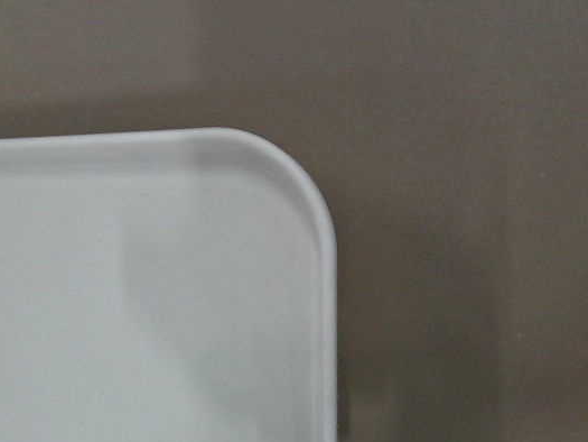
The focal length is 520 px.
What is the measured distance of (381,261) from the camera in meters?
0.166

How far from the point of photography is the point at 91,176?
17.6 centimetres

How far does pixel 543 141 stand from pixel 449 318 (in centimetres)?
5.9

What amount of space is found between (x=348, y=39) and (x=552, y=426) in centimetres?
13.4

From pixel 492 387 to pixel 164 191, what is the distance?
12.2 cm

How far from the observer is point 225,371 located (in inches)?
6.57

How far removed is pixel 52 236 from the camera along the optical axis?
0.179 m

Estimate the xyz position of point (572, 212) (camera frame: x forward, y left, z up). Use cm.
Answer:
(14.8, -7.9, 0.2)

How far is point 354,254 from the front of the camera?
168 mm

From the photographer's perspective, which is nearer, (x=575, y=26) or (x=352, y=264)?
(x=575, y=26)

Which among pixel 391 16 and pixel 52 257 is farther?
pixel 52 257

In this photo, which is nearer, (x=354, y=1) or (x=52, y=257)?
(x=354, y=1)

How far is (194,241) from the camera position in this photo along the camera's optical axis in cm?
16.8

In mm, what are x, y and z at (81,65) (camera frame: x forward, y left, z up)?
(193, 79, 58)

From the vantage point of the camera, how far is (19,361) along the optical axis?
0.184 meters

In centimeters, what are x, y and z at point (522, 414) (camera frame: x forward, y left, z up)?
(16.1, -7.1, -6.0)

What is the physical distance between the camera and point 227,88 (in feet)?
0.576

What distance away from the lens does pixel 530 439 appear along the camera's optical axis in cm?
16.1

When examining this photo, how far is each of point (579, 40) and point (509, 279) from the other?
6.9cm

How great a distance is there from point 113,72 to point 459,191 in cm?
12.8

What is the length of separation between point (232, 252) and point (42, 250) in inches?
2.78
